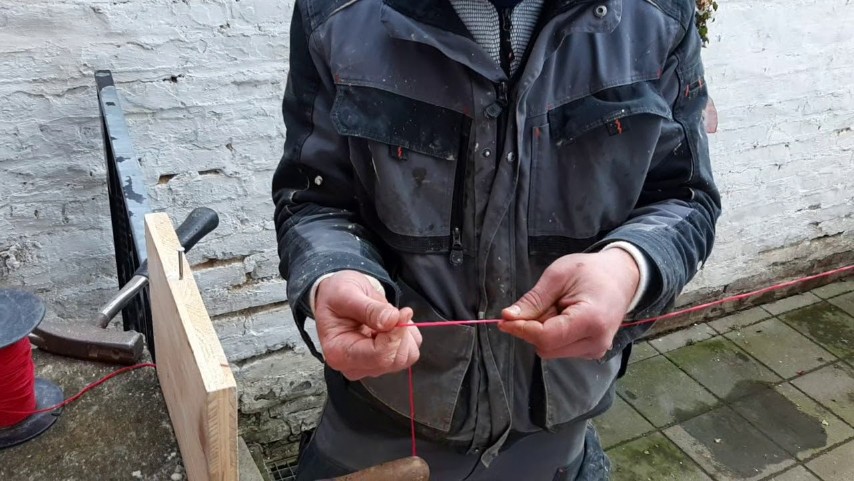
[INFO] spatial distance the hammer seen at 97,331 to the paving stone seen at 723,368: 5.2 feet
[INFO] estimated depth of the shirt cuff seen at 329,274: 3.8 feet
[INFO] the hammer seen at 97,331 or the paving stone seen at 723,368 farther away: the paving stone
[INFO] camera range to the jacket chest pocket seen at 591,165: 3.9 feet
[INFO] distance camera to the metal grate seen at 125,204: 4.6 feet
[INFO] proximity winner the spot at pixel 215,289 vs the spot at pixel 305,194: the spot at pixel 305,194
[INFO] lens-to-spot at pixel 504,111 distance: 3.9 feet
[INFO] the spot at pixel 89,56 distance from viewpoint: 5.3 feet
